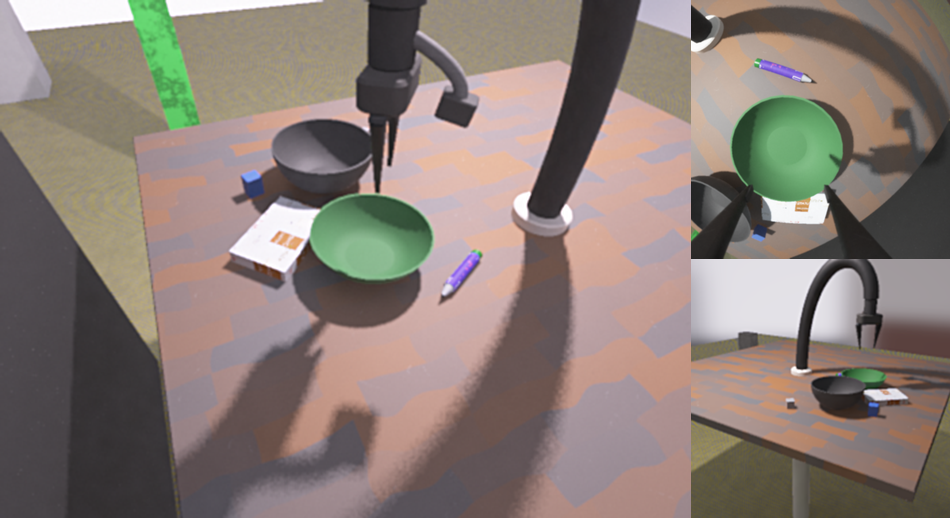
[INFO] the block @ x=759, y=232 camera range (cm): 24.1
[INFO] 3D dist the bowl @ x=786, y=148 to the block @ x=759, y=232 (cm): 23.3
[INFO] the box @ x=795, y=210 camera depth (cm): 24.6
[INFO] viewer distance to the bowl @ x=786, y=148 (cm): 23.8
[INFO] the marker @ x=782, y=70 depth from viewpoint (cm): 20.1
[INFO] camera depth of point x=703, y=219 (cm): 18.7
